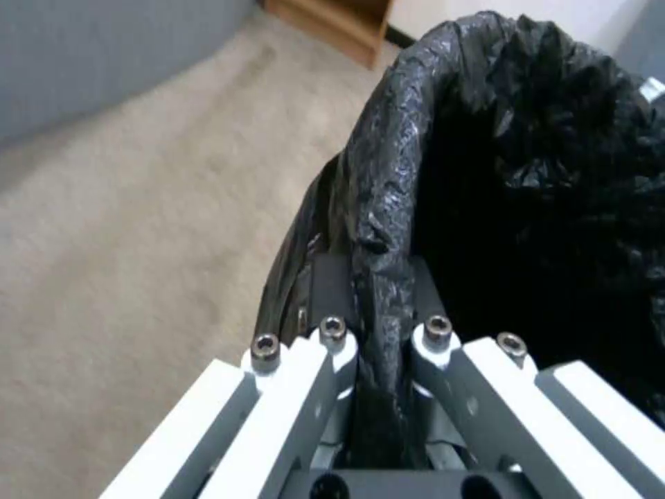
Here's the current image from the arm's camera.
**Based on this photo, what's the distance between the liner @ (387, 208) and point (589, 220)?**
About 15.4 cm

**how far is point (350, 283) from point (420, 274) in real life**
About 2.4 cm

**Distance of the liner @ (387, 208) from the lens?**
About 10.9 cm

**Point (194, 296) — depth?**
About 46.3 cm

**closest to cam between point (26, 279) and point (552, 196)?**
Point (552, 196)

